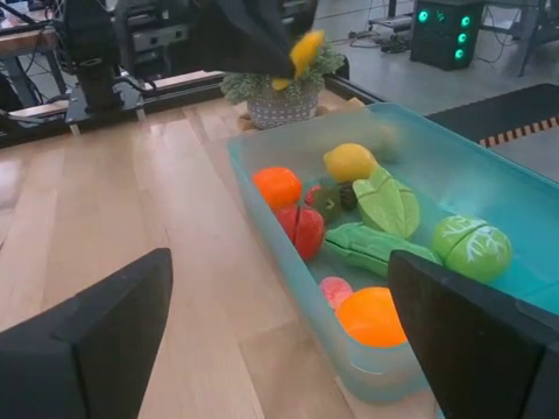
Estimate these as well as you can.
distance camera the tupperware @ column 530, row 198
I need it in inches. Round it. 12 in
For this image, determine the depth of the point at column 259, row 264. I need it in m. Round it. 0.32 m
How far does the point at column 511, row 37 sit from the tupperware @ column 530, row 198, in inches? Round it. 154 in
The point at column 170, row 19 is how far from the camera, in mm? 256 mm
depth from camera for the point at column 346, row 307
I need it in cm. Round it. 23 cm
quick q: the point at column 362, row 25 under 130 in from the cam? no
